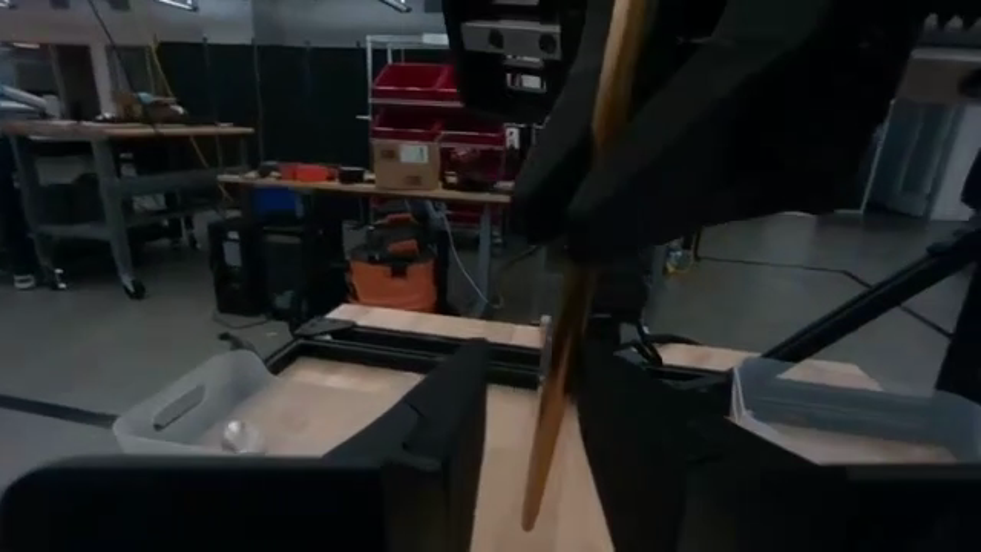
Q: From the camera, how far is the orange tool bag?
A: about 2584 millimetres
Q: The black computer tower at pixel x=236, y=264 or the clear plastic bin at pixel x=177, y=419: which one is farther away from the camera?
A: the black computer tower
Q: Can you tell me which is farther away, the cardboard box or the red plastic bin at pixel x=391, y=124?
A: the red plastic bin
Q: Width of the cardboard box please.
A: about 348 millimetres
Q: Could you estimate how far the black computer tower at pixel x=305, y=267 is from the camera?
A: about 2736 millimetres
